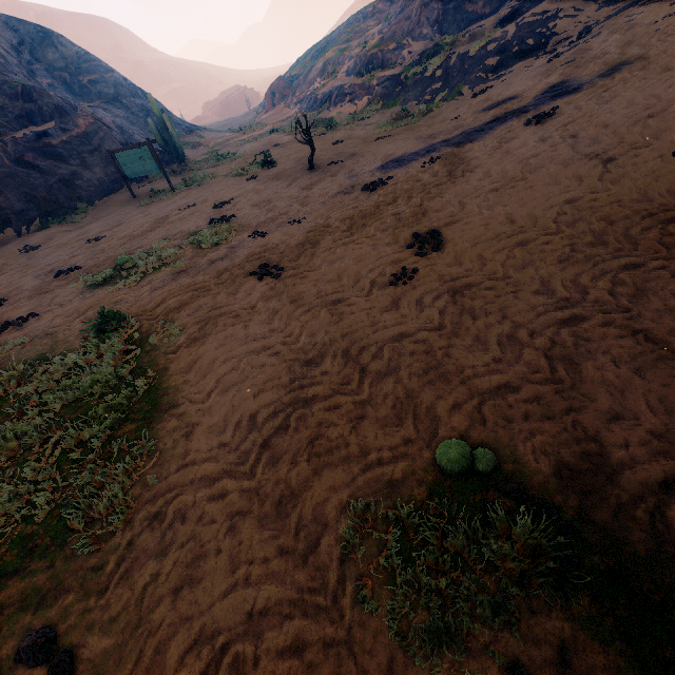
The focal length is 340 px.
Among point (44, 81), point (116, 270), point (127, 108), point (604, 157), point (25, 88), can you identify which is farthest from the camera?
point (127, 108)

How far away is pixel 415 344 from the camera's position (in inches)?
164

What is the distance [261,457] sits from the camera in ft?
11.3

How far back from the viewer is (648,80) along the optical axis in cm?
727

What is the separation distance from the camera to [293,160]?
15.1m

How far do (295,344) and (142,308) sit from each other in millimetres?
3851

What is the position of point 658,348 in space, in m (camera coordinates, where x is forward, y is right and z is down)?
(3.32, 3.16, 0.11)

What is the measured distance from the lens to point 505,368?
3.57 metres

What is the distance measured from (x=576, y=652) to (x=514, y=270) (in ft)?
14.0

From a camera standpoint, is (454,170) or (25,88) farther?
(25,88)

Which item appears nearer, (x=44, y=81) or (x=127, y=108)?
(x=44, y=81)

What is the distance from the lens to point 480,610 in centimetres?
211

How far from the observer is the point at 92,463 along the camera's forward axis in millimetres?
3879

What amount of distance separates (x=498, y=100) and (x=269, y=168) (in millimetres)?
9242

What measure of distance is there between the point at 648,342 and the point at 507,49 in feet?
56.0

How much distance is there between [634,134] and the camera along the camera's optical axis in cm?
627

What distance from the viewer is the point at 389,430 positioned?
3318 mm

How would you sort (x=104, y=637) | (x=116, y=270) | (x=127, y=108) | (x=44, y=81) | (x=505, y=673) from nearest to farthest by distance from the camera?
(x=505, y=673)
(x=104, y=637)
(x=116, y=270)
(x=44, y=81)
(x=127, y=108)

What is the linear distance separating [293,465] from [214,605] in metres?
1.17

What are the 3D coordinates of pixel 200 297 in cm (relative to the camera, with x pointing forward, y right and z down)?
(643, -260, -75)

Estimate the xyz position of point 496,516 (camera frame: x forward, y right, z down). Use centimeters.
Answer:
(241, 113, 128)

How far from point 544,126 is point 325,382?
27.3 feet

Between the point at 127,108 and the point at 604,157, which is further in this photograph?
the point at 127,108
